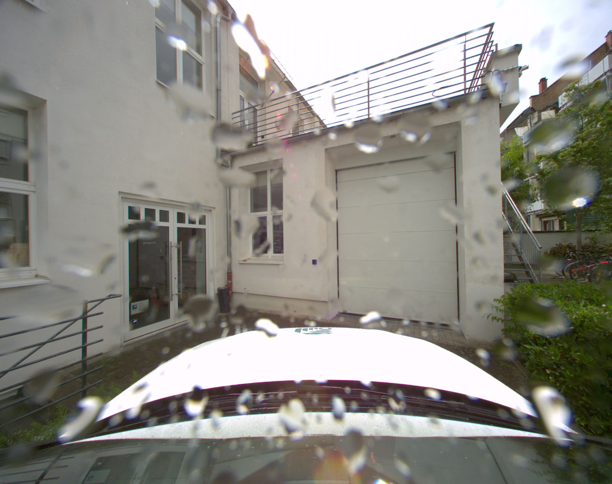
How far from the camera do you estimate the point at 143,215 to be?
4.28 meters

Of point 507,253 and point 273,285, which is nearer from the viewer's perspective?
point 273,285

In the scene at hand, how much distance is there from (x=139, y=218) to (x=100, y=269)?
3.53 ft

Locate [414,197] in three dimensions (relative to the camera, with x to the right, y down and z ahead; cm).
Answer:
(219, -90, 484)

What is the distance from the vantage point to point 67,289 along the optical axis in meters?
3.28

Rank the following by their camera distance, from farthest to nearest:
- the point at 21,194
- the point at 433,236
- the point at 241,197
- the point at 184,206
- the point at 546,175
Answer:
the point at 546,175
the point at 241,197
the point at 184,206
the point at 433,236
the point at 21,194

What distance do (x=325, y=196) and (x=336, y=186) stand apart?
722 mm

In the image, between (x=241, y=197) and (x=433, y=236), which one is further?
(x=241, y=197)

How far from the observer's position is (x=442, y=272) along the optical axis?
4587 millimetres

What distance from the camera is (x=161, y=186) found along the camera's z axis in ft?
14.9

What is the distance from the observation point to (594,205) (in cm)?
835

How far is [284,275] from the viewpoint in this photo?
5.32m

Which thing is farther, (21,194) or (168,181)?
(168,181)

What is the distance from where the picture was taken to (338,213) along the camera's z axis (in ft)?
18.2

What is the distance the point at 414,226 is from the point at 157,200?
5.23 metres

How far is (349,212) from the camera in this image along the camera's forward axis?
5.41m

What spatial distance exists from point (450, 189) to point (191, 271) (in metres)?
6.69

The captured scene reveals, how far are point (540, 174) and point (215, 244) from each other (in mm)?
11743

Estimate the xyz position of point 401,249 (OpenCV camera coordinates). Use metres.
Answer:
(1.97, 0.19, 4.94)

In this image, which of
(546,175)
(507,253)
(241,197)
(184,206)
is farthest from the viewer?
(546,175)

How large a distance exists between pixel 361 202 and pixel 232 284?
12.3 feet

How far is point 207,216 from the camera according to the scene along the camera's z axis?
568 centimetres

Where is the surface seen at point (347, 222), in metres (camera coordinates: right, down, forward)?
(0.89, -0.43, 5.43)
